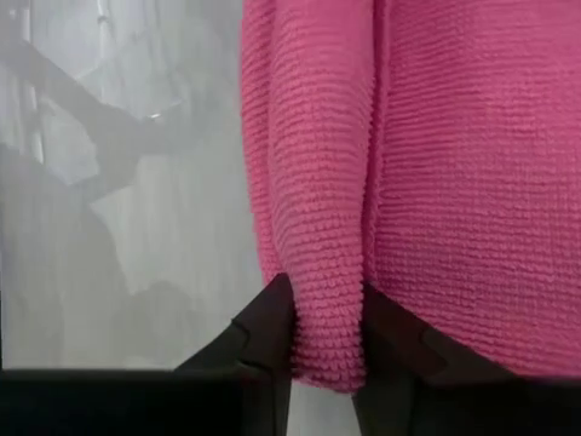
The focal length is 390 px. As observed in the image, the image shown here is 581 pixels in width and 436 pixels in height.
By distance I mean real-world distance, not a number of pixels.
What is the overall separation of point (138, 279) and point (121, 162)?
0.05 metres

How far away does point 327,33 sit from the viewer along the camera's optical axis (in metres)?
0.10

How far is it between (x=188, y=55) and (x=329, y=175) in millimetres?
83

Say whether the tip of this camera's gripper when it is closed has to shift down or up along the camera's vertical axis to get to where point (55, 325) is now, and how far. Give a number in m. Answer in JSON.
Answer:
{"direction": "down", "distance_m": 0.026}

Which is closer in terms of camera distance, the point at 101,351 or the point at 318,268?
the point at 318,268

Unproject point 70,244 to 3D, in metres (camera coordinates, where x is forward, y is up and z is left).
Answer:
(0.163, -0.011, 0.094)

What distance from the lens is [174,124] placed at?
5.72 inches

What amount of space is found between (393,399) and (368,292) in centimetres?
2.7

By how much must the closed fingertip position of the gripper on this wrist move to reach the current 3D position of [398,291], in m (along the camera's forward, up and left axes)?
(0.004, -0.002, -0.023)

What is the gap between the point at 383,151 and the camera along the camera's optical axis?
12.5cm

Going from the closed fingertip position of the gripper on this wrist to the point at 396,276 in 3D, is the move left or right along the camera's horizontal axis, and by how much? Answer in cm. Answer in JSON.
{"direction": "right", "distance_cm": 2.3}

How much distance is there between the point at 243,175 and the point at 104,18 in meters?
0.11

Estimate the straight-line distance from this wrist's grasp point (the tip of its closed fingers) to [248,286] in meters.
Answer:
0.03

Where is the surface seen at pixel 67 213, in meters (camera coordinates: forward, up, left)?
(0.170, 0.002, 0.100)

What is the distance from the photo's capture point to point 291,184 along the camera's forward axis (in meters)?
0.10

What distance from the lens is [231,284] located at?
12.6cm

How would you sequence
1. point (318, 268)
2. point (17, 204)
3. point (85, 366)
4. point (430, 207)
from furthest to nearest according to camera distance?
point (17, 204)
point (85, 366)
point (430, 207)
point (318, 268)

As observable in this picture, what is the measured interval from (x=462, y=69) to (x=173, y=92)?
101 mm

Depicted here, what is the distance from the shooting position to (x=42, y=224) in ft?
0.58

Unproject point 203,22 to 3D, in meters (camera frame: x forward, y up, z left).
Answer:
(0.144, 0.073, 0.032)

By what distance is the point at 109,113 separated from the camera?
165mm

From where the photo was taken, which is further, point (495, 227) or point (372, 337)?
point (495, 227)

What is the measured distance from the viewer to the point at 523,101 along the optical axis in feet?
0.36

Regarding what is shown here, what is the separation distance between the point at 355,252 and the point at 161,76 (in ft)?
0.35

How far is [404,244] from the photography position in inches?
4.62

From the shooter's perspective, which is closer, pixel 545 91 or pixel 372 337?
pixel 372 337

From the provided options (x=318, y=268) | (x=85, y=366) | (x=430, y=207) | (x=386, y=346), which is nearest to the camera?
(x=386, y=346)
